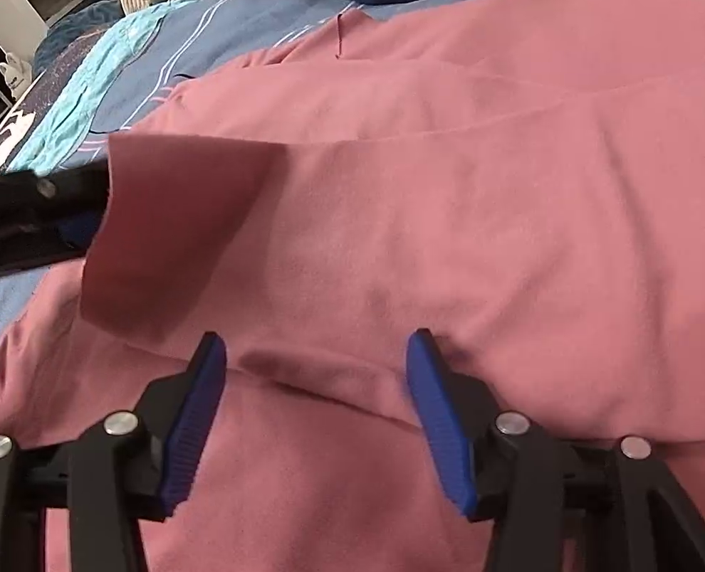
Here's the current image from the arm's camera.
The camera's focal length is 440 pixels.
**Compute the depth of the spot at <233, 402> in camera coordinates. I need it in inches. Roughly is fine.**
5 inches

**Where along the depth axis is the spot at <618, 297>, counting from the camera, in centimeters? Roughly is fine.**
10 centimeters

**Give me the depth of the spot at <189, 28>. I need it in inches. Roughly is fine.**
21 inches

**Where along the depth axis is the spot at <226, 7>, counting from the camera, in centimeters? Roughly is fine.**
54 centimeters

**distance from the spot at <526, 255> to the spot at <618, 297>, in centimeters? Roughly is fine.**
3 centimeters

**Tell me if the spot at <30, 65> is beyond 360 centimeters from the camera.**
no

